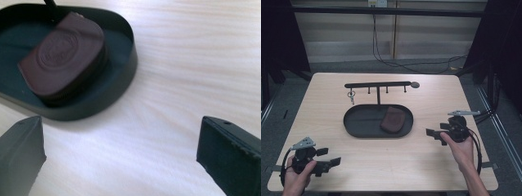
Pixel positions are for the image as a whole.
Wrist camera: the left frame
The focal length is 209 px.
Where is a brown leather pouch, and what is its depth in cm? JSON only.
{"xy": [63, 52], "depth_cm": 23.9}
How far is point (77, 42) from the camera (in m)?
0.238
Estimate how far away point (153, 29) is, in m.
0.265
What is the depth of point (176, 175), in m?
0.174
